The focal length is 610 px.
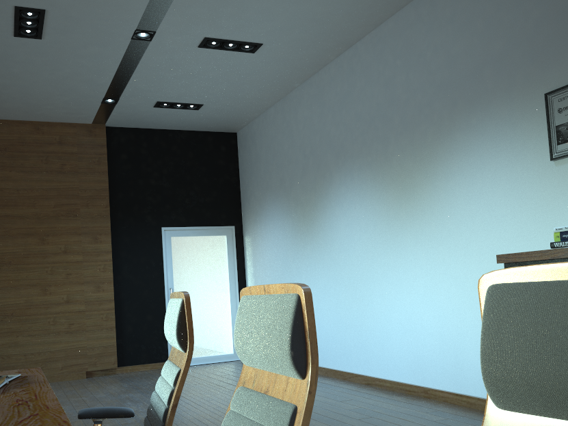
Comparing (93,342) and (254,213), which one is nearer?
(93,342)

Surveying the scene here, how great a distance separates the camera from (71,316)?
8.49m

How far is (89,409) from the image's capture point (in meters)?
2.32

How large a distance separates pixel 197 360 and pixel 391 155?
488 cm

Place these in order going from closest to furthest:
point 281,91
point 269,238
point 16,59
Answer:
point 16,59, point 281,91, point 269,238

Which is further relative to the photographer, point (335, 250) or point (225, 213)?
point (225, 213)

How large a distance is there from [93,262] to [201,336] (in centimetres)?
201

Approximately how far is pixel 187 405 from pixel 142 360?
320 centimetres

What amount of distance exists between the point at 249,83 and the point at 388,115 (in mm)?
2253

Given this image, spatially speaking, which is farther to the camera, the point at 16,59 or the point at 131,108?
the point at 131,108

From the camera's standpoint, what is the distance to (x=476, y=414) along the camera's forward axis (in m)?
4.82

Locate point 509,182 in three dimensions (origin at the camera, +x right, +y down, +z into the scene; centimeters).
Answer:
(174, -23, 474)

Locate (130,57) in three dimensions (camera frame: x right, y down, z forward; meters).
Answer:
(-1.68, -1.69, 6.69)

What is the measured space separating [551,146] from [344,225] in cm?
293

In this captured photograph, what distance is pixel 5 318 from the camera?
8.13m

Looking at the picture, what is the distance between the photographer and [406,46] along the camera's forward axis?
594 centimetres

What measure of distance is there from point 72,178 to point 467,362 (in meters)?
6.16

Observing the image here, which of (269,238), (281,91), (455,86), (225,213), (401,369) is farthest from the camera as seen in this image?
(225,213)

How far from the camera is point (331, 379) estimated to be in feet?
23.2

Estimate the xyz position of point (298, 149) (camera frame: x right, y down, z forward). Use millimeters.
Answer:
(187, -830, 8041)

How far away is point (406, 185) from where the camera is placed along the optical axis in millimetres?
5924

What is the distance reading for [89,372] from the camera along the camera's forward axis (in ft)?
28.0

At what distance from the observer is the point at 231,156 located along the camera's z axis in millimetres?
9991
